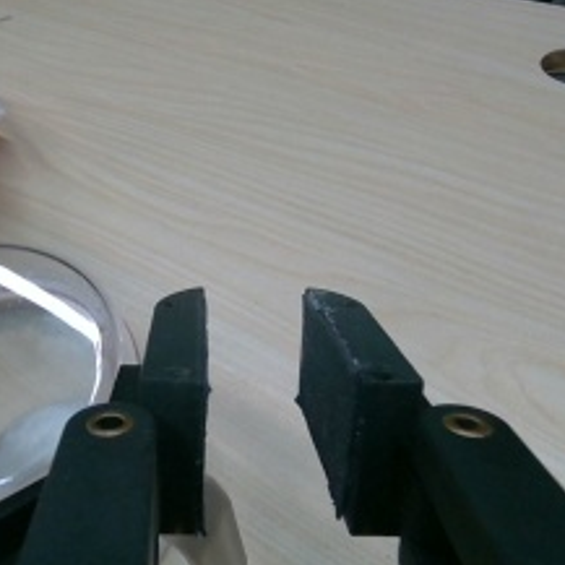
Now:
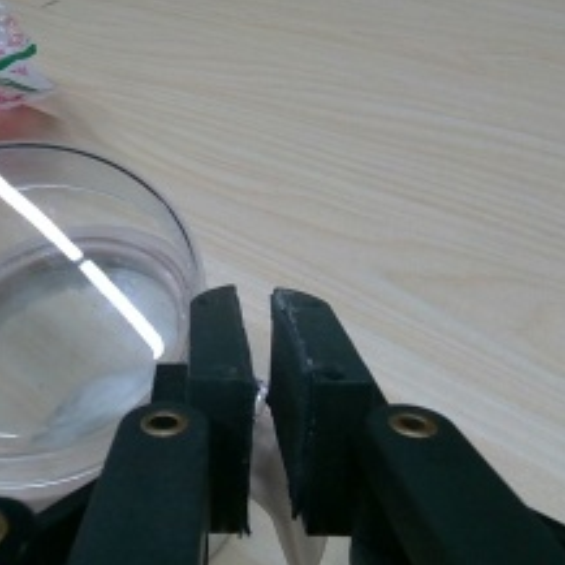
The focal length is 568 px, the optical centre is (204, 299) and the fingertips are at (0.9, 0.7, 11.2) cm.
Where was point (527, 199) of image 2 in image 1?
[447, 237]
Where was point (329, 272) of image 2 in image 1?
[263, 303]
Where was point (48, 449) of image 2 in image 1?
out of view
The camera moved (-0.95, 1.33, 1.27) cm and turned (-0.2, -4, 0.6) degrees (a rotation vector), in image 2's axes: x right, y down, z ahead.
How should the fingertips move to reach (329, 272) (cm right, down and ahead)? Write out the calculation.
Match in image 1: (263, 303)
Lens distortion: small
With the camera's turn undone = (263, 303) rotated by (0.2, 4, -0.6) degrees = (303, 300)
Disparity in y = 300 - 272 = 28 px
Pixels from centre = 300 - 299 = 1 px
Depth = (focal length * move down - pixels from centre * move ahead) / disparity = (568 * 1.33 - 1 * 1.27) / 28 = (755.44 - 1.27) / 28 = 754.17 / 28 = 26.9 cm
Right of the camera = (x - centre x) * depth / focal length = (329 - 204) * 26.9 / 568 = 5.9 cm
Down from the camera = (y - centre y) * depth / focal length = (272 - 299) * 26.9 / 568 = -1.3 cm
Offset = (right, down, depth) - fingertips = (5.9, -1.3, 26.9) - (0.9, 0.7, 11.2) = (5.0, -2.0, 15.7) cm
Between the fingers? no
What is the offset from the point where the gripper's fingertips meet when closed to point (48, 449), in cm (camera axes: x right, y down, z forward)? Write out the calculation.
Match in image 1: out of view, so can't triangulate
Depth ~ 11.1 cm
Right of the camera = (x - centre x) * depth / focal length = (48 - 204) * 11.1 / 568 = -3.0 cm
Down from the camera = (y - centre y) * depth / focal length = (449 - 299) * 11.1 / 568 = 2.9 cm
Offset = (right, down, depth) - fingertips = (-3.0, 2.9, 11.1) - (0.9, 0.7, 11.2) = (-3.9, 2.2, -0.1) cm
Between the fingers? no
